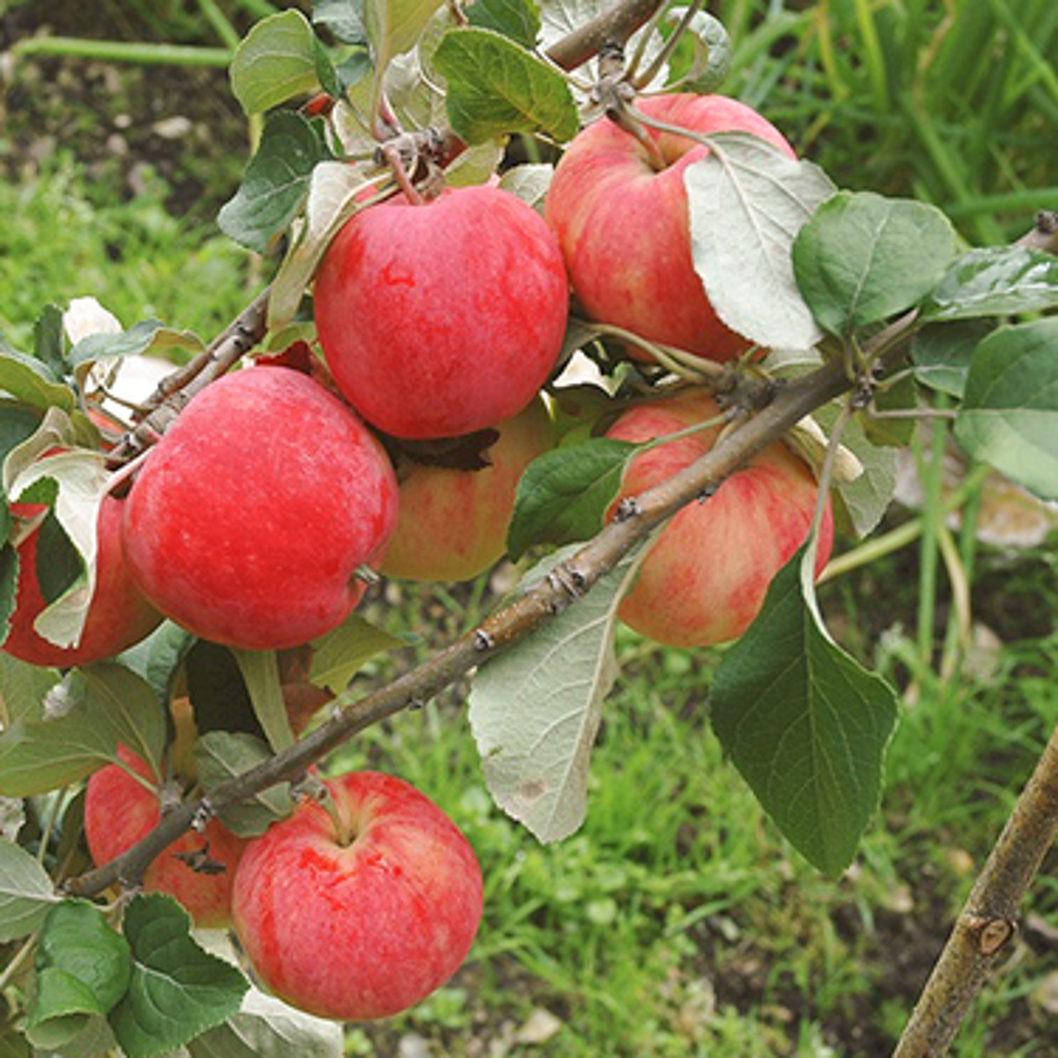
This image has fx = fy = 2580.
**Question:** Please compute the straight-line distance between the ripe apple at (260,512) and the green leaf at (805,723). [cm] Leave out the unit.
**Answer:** 14.5

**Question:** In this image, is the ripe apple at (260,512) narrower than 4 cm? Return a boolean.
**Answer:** false

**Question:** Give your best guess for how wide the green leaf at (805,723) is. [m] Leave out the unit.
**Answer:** 0.044

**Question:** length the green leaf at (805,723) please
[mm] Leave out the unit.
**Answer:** 75

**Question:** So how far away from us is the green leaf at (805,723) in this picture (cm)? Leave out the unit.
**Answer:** 64.0

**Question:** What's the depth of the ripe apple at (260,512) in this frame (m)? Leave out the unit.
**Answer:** 0.637

